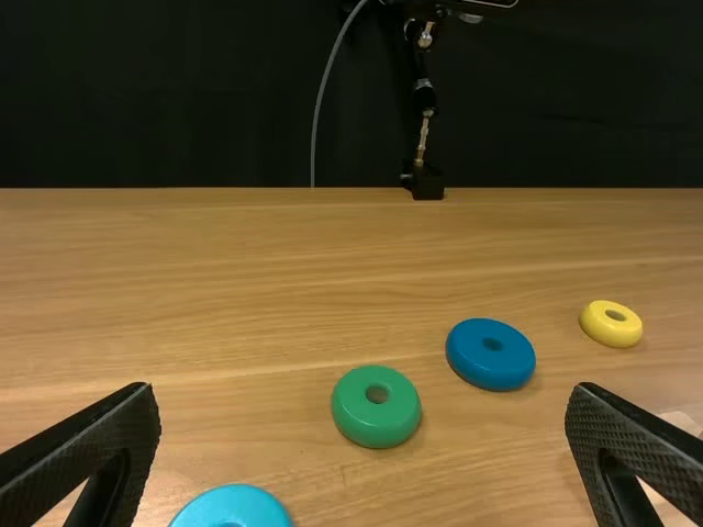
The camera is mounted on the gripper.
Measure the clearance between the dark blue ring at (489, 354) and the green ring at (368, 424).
0.049m
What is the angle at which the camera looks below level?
31 degrees
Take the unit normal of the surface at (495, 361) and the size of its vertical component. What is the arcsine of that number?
89 degrees
